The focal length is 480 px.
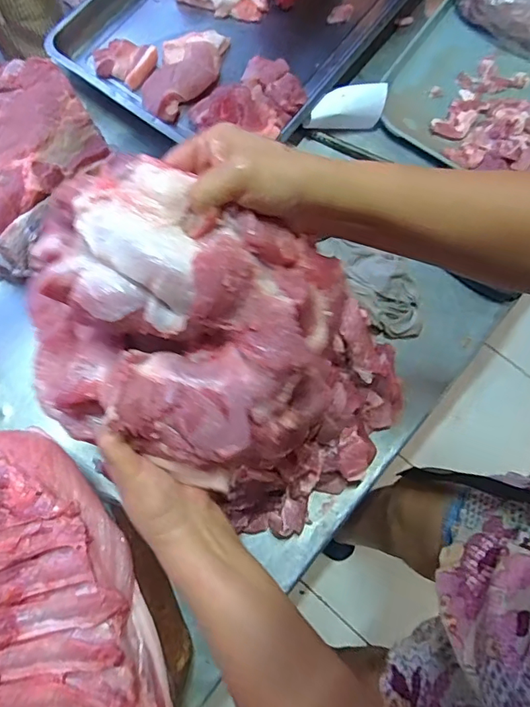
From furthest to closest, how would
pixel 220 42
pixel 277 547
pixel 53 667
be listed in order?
pixel 220 42 → pixel 277 547 → pixel 53 667

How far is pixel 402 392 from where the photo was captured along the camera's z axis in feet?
2.145

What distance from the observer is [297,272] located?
0.348 m

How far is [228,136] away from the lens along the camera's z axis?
316 mm

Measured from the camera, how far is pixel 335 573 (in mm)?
1245

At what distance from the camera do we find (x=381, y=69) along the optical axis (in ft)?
2.410

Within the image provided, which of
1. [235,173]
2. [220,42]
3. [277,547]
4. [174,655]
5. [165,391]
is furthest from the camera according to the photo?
[220,42]

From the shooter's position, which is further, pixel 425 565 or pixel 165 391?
pixel 425 565

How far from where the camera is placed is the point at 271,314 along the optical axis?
13.18 inches

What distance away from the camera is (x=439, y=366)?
2.214 ft

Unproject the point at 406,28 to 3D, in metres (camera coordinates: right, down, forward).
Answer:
(0.217, -0.522, 0.776)

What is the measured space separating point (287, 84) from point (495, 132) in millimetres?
295

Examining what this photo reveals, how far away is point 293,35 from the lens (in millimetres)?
749

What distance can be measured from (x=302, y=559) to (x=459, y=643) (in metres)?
0.162

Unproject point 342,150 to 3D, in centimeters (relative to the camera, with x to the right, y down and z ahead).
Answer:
(10.6, -30.2, 71.0)

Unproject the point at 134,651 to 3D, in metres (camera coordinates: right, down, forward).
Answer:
(-0.121, 0.264, 0.433)

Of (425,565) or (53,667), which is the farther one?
(425,565)

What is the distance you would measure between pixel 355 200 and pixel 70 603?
40.9 centimetres

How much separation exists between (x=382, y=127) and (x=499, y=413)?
3.187 ft

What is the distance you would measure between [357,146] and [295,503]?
502 mm

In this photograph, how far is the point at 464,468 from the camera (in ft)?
4.657

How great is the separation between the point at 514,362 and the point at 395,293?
0.898 metres

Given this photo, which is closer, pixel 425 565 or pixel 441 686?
pixel 441 686
